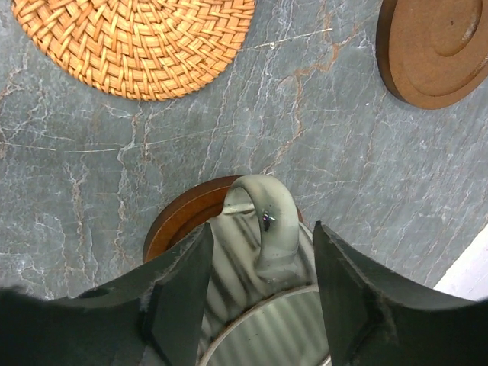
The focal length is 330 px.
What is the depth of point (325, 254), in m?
0.096
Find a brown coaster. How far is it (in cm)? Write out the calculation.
Location: (146, 49)
Edges: (40, 49), (238, 49)
Apparent size = 238 - 40 = 198 px
Physical size: about 8.3 cm
Depth = focal length * physical size / apparent size = 330 * 8.3 / 198 = 13.8 cm
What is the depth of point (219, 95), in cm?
17.4
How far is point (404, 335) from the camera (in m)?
0.045
